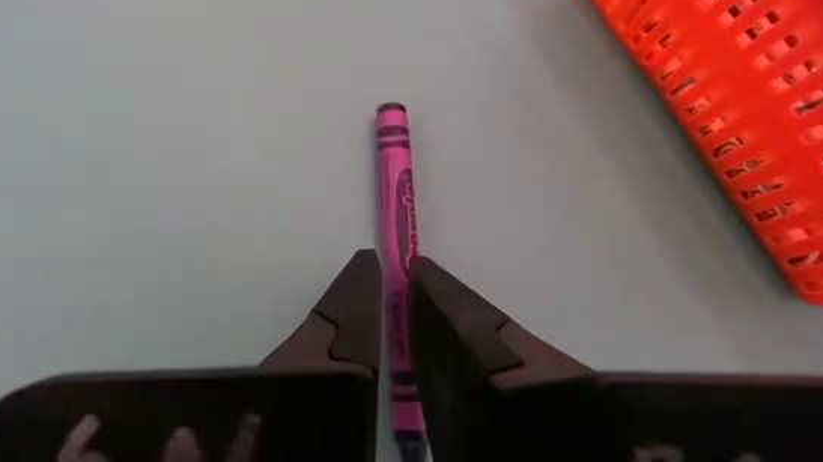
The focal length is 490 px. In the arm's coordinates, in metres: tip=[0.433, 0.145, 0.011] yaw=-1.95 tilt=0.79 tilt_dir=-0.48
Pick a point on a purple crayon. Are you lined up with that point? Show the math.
Purple crayon: at (393, 191)
Spot straight below the gripper: (395, 290)
Offset right in the picture: about -0.001 m
Offset up in the picture: about 0.022 m
Picture right, in the arm's axes = (cos(yaw), sin(yaw)) = (cos(-1.95), sin(-1.95)) = (-0.370, -0.929)
Picture up, in the arm's axes = (-sin(yaw), cos(yaw)) = (0.929, -0.370)
Move = offset right * picture right + offset up * picture up = -0.001 * (-0.370, -0.929) + 0.022 * (0.929, -0.370) = (0.021, -0.007) m
Target = tip + move = (0.433, 0.145) + (0.021, -0.007) = (0.454, 0.138) m
Distance to move = sqrt(0.021^2 + (-0.007)^2) = 0.022 m
Lined up (within 0.02 m)? 0.022 >= 0.02, so no
